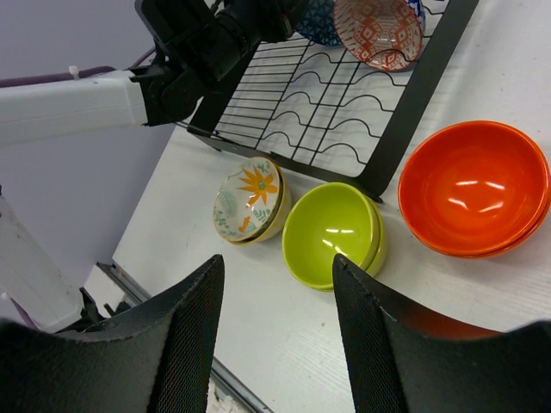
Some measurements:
Horizontal alignment with the patterned bowl seen at (381, 32) requires moving which way, left or right? right
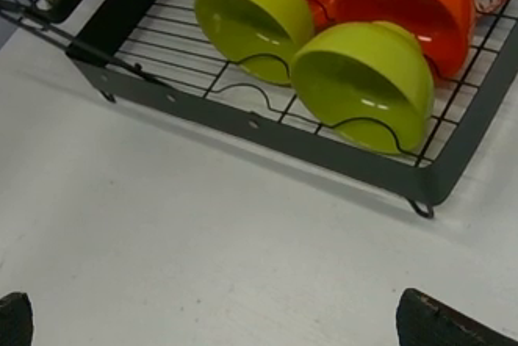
Horizontal alignment with the lime green bowl seen at (248, 36) requires moving which way, left or right? right
